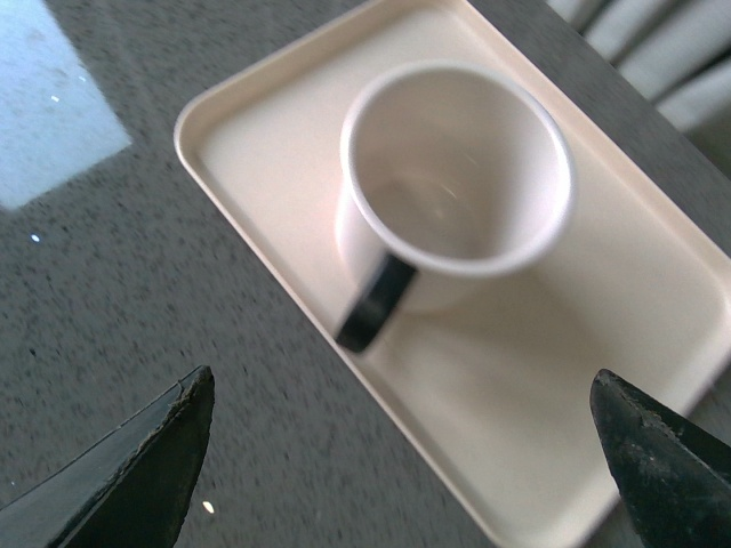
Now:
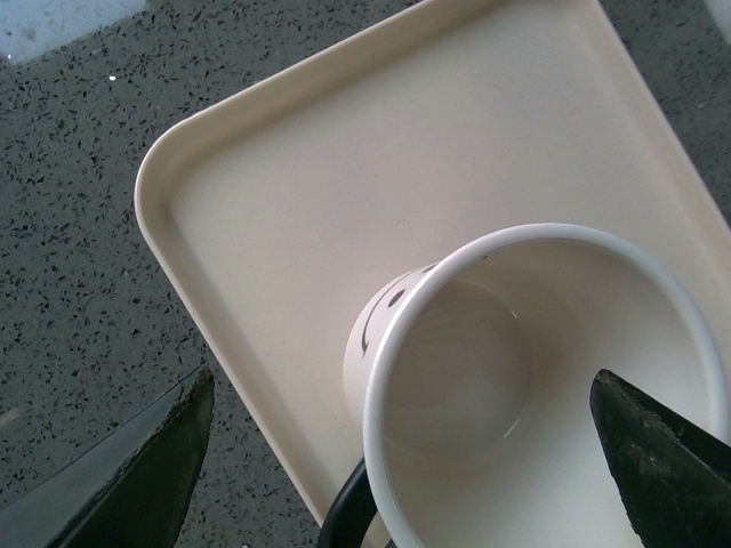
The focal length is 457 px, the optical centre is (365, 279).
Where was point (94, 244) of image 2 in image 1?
[147, 186]
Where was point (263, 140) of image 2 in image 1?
[259, 109]
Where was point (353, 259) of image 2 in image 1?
[335, 177]
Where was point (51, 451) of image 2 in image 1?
[128, 333]
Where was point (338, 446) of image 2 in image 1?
[347, 306]
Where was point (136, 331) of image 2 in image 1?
[183, 242]
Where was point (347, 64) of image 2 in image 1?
[310, 56]
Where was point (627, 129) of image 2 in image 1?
[514, 78]
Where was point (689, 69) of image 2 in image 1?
[547, 39]
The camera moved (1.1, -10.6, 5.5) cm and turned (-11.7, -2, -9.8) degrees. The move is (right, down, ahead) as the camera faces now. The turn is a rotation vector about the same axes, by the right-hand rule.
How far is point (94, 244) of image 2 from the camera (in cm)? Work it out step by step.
Match in image 1: (147, 186)
Lens distortion: small
Corrected for the turn = (147, 186) rotated by (11.7, 2, 9.8) degrees = (179, 48)
Disparity in y = 48 − 244 = -196 px
Pixels from centre = 48 − 279 = -231 px
Depth = (focal length × move down − pixels from centre × move ahead) ÷ disparity = (457 × (-10.6) − (-231) × 5.5) ÷ (-196) = (-4844.2 − (-1270.5)) ÷ (-196) = -3573.7 ÷ (-196) = 18.2 cm
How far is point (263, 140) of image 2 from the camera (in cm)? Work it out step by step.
Match in image 1: (259, 109)
Lens distortion: small
Corrected for the turn = (259, 109) rotated by (11.7, 2, 9.8) degrees = (307, -22)
Disparity in y = -22 − 140 = -162 px
Pixels from centre = -22 − 279 = -301 px
Depth = (focal length × move down − pixels from centre × move ahead) ÷ disparity = (457 × (-10.6) − (-301) × 5.5) ÷ (-162) = (-4844.2 − (-1655.5)) ÷ (-162) = -3188.7 ÷ (-162) = 19.7 cm
